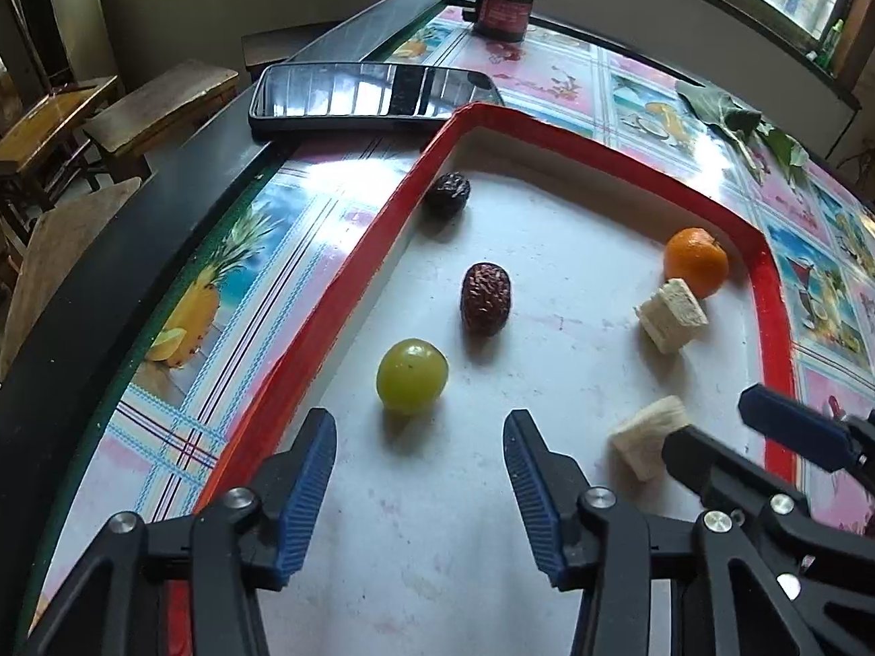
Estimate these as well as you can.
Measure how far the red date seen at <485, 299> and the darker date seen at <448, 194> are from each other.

Roughly 6.0 cm in a straight line.

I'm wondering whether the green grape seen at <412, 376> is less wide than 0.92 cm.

no

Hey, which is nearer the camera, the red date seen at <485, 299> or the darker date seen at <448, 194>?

Should be the red date.

